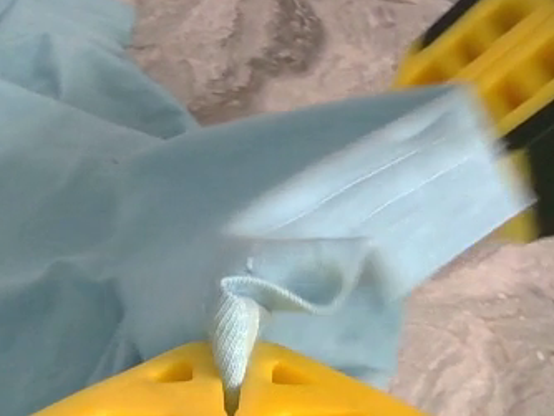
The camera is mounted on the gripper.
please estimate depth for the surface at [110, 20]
~44.2 centimeters
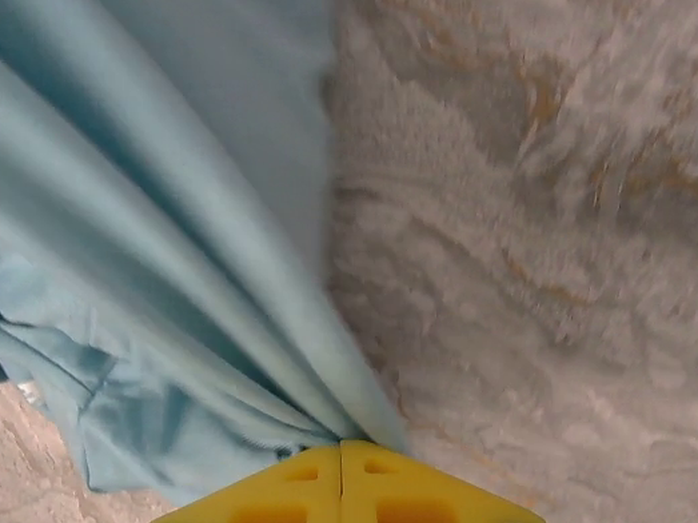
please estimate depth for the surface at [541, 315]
~20.6 centimeters
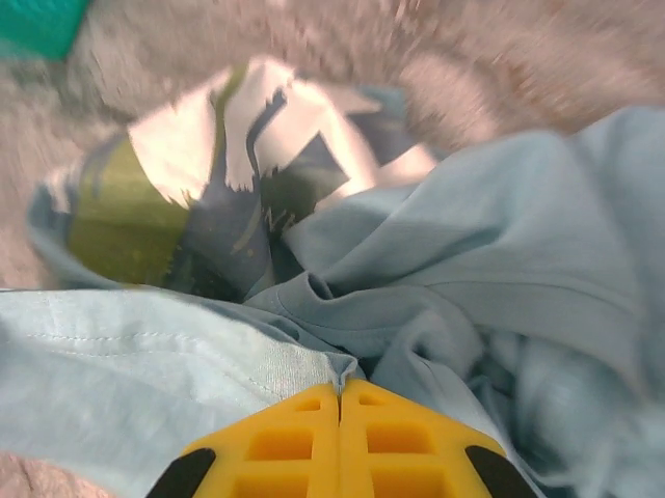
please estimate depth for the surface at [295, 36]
~28.4 centimeters
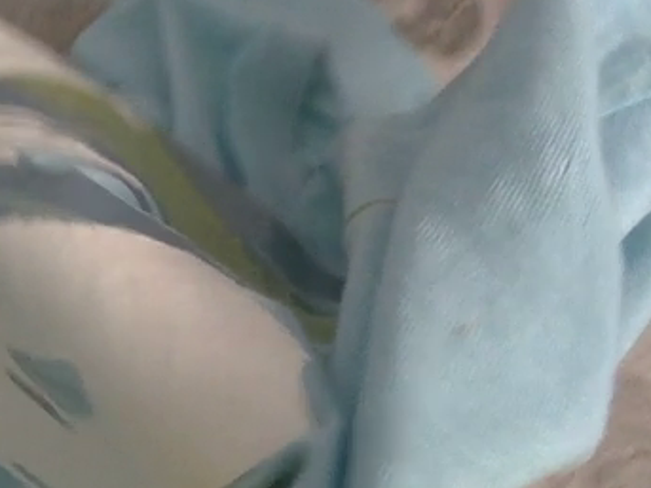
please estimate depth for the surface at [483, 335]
~7.8 centimeters
